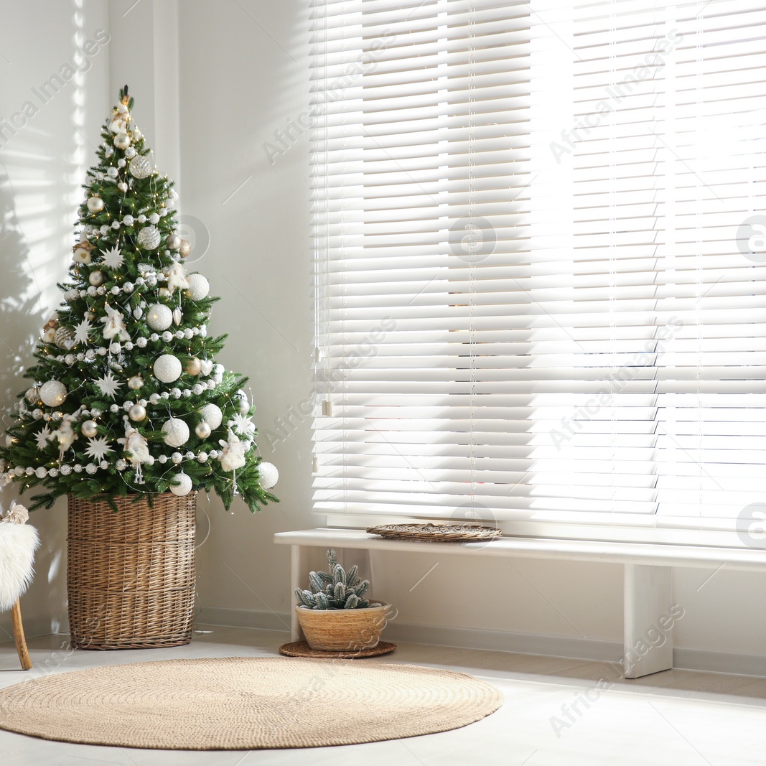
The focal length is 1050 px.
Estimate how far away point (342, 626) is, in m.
3.93
